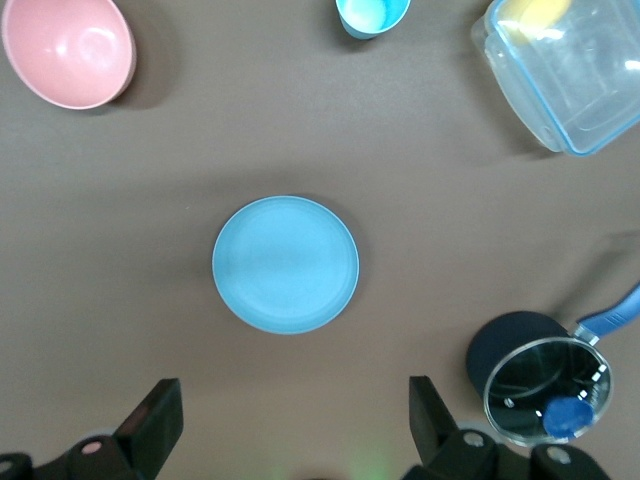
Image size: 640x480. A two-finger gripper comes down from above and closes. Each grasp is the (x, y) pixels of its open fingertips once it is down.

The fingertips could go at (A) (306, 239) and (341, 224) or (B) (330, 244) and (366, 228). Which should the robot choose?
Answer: B

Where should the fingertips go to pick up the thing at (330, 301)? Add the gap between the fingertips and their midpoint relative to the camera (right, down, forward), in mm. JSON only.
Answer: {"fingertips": [[327, 270], [374, 258]], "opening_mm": 69, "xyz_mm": [40, 32, 547]}

